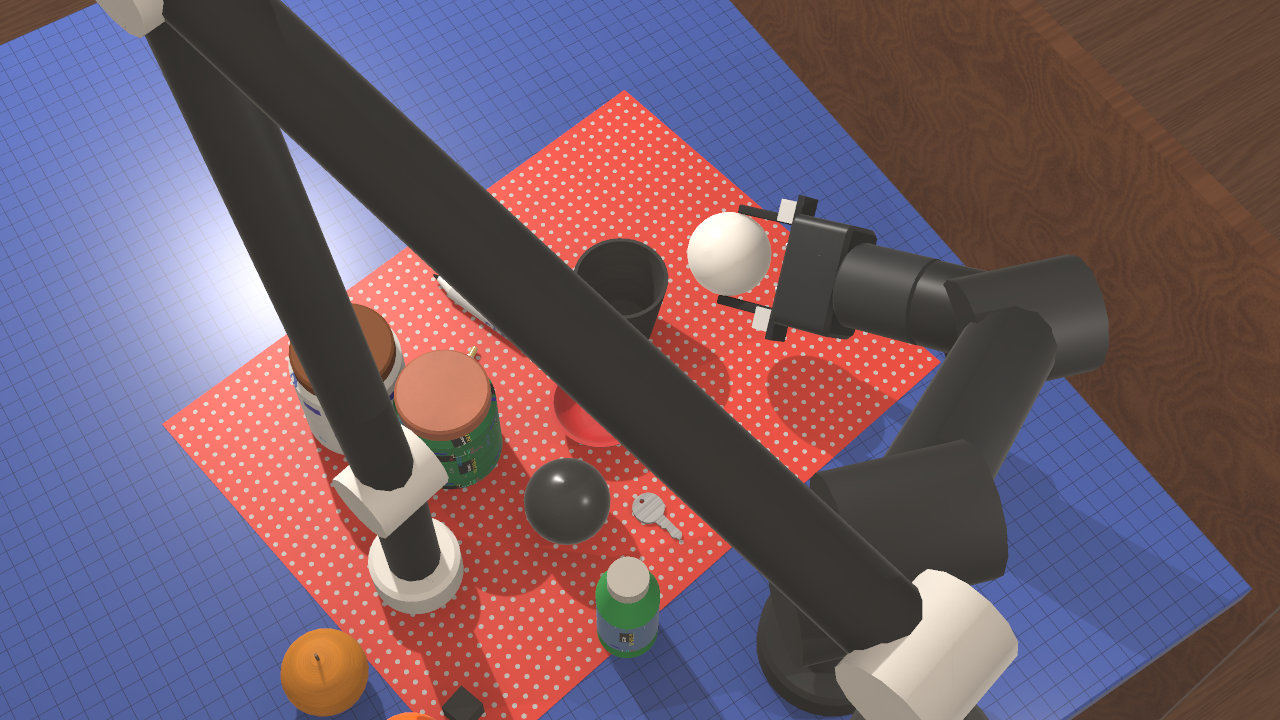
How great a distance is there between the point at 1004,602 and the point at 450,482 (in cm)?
43.9

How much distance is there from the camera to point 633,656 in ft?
3.847

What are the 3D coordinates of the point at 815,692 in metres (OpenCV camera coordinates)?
(0.127, 0.240, 1.128)

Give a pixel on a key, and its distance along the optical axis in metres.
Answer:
(653, 513), 1.229 metres

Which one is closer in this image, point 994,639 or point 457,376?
point 994,639

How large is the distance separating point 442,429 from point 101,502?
0.296m

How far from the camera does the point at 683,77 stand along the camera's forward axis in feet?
4.748

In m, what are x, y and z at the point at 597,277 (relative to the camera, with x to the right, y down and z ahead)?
(-0.035, -0.068, 1.290)

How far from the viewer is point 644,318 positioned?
1.243 m

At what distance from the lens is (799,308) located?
45.70 inches

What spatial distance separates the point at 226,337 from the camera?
1306mm

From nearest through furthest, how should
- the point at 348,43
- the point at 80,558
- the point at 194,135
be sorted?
the point at 194,135
the point at 80,558
the point at 348,43

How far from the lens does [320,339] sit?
88.7 cm

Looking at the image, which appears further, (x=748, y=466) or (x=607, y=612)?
(x=607, y=612)

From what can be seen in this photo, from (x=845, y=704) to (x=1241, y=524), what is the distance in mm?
471

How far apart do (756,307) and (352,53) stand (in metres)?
0.504

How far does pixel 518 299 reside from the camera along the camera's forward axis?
65.1 centimetres

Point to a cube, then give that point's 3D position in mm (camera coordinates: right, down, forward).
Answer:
[463, 706], at (-128, 252, 1133)

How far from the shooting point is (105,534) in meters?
1.219
